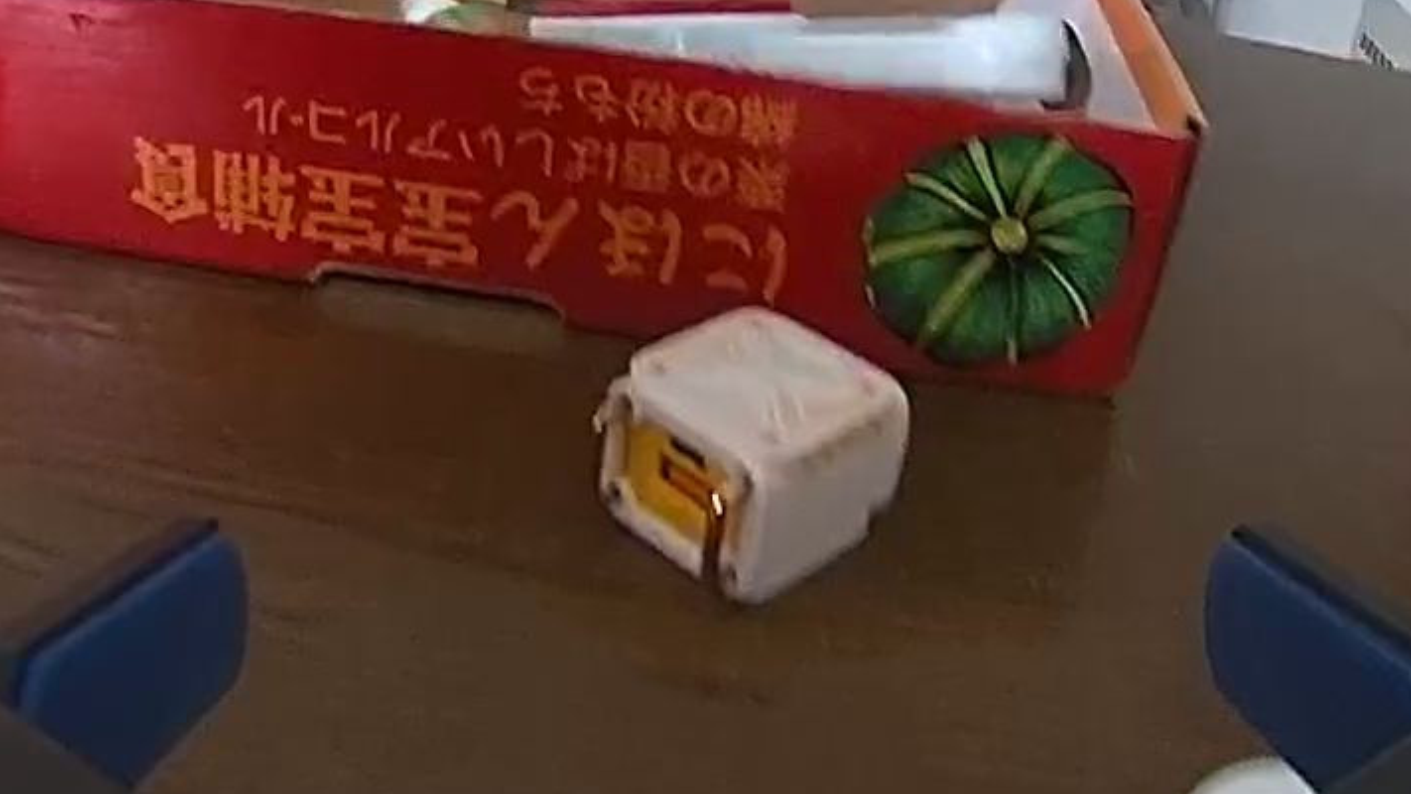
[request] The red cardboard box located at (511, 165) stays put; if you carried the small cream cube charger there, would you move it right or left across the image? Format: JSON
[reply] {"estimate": "left"}
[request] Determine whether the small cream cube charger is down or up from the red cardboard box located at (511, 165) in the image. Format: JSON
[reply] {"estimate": "down"}
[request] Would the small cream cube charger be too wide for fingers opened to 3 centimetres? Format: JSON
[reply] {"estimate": true}
